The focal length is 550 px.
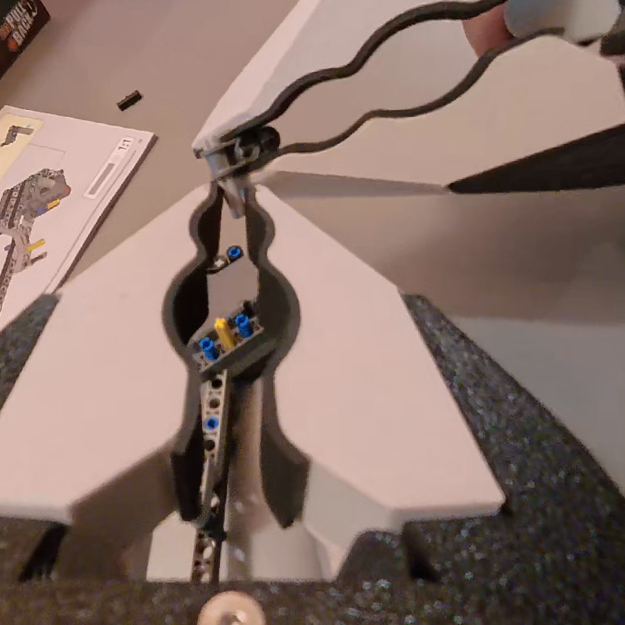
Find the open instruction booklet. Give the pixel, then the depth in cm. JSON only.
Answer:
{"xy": [18, 218], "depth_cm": 29.2}

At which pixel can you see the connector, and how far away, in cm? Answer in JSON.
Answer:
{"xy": [258, 141], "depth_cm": 14.4}

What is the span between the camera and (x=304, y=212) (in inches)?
10.59

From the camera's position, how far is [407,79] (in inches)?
11.72

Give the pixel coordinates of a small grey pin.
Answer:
(234, 183)

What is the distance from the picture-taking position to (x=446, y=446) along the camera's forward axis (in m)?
0.08

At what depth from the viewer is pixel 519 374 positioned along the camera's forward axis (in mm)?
226

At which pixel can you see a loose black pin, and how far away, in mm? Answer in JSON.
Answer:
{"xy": [128, 100], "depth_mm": 318}

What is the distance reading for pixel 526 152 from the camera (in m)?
0.13

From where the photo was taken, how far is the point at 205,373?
0.21 meters

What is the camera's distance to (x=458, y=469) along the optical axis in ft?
0.24

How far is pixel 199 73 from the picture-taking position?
0.32 m
